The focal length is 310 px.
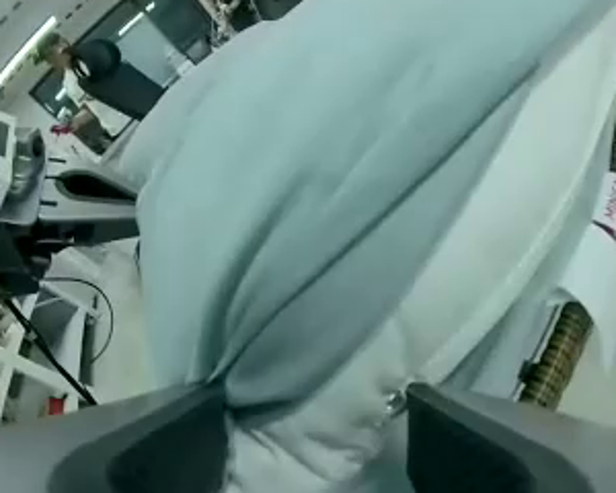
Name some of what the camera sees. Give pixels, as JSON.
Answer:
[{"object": "white pillow", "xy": [298, 457]}]

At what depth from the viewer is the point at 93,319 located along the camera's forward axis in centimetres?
240.4

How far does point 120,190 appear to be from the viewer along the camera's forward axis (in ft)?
0.84

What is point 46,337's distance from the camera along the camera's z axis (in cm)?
223.3

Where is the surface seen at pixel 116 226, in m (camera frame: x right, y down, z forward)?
(-0.159, -0.015, 0.233)

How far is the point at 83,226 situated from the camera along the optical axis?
0.21 meters

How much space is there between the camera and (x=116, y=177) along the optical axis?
0.864 ft

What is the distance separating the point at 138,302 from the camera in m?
2.22

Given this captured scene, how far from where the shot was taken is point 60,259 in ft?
8.63

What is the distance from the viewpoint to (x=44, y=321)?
2.19m
